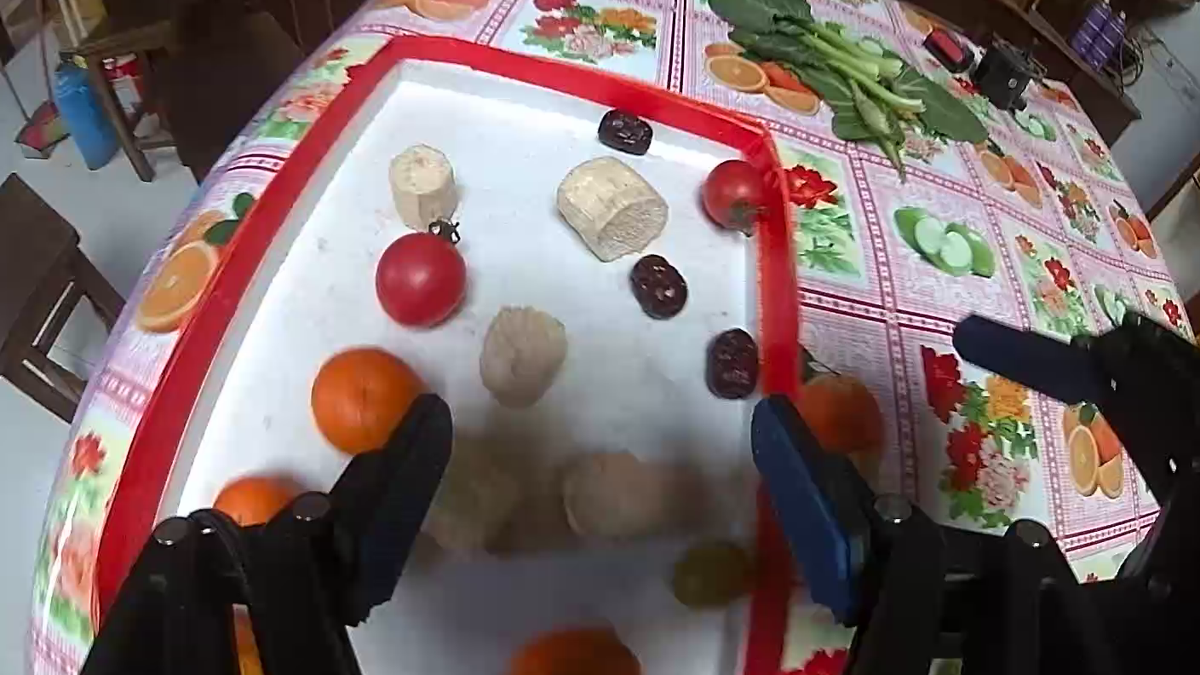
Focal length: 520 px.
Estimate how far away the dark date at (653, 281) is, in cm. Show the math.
True size ≈ 2.5 cm
Edges: (638, 260), (677, 313)
Size in the image = √((677 − 638)² + (313 − 260)²) = 66 px
Distance from the camera = focal length × true size / size in the image = 520 × 2.5 / 66 = 19.7 cm
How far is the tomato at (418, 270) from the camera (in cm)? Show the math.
True size ≈ 3.2 cm
Edges: (410, 233), (431, 326)
Size in the image = √((431 − 410)² + (326 − 233)²) = 95 px
Distance from the camera = focal length × true size / size in the image = 520 × 3.2 / 95 = 17.5 cm
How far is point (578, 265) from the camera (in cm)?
21.1
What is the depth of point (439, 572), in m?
0.135
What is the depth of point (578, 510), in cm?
14.3
